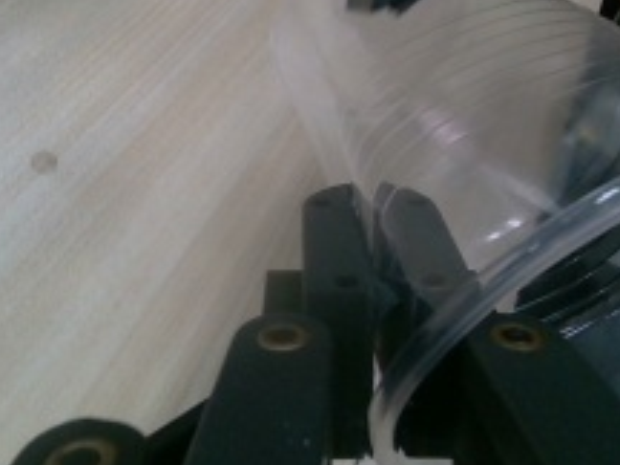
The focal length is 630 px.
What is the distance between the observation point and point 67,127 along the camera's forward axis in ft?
0.532

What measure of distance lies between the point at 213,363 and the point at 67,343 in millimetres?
37

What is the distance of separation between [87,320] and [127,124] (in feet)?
0.180

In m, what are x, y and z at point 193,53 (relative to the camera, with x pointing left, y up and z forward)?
(0.036, 0.056, 0.190)

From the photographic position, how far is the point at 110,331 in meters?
0.153

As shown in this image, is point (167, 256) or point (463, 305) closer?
point (463, 305)

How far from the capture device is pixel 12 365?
13.9cm

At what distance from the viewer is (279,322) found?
0.076 meters

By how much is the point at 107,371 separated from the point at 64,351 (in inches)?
0.44

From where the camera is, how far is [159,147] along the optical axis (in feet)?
0.572

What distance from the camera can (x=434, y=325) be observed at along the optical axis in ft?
0.248

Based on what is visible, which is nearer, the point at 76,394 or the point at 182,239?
the point at 76,394

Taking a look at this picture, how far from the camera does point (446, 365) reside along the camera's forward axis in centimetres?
7.8

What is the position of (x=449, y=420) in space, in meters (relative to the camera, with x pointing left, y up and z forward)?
(-0.018, -0.024, 0.082)

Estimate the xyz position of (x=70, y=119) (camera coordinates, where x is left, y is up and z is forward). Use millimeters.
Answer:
(64, 30, 163)

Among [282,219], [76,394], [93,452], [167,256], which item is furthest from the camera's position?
[282,219]

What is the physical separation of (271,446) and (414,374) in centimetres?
2.6

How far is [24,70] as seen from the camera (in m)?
0.161

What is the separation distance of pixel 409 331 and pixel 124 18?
0.469 ft

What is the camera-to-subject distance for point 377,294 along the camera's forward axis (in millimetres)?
84

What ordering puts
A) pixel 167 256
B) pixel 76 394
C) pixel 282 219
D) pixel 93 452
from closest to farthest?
1. pixel 93 452
2. pixel 76 394
3. pixel 167 256
4. pixel 282 219

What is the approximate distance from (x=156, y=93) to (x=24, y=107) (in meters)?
0.037

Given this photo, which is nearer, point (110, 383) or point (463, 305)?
point (463, 305)
